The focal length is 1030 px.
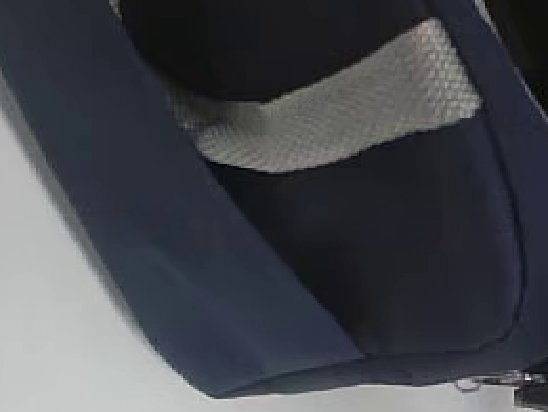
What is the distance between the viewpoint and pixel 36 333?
13.89 inches

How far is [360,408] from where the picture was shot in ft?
1.28

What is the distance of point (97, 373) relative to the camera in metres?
0.36

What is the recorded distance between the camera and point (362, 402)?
39.0 centimetres

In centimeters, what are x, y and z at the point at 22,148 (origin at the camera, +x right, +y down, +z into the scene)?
(-8.1, -1.9, 35.2)

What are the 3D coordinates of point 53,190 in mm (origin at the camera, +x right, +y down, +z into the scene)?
(-72, -5, 354)

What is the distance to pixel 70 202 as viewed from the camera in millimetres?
343

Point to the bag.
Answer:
(353, 53)

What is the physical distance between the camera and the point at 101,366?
35.7cm

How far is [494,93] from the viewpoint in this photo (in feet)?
0.64

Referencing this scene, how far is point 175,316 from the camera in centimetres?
32.2
